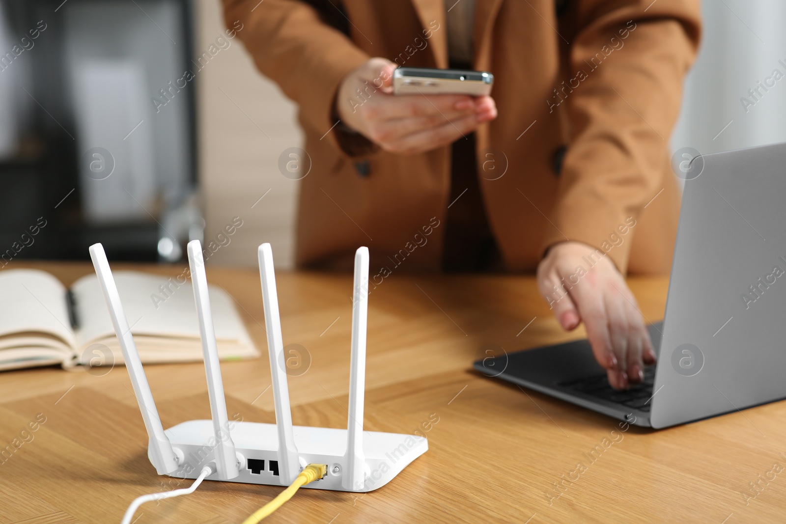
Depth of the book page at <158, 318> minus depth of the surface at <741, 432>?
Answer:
234 millimetres.
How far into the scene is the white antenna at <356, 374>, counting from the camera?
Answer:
768 millimetres.
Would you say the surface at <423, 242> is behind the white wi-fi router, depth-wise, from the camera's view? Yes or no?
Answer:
Yes.
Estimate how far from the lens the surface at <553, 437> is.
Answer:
868 millimetres.
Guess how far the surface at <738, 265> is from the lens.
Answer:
851 millimetres.
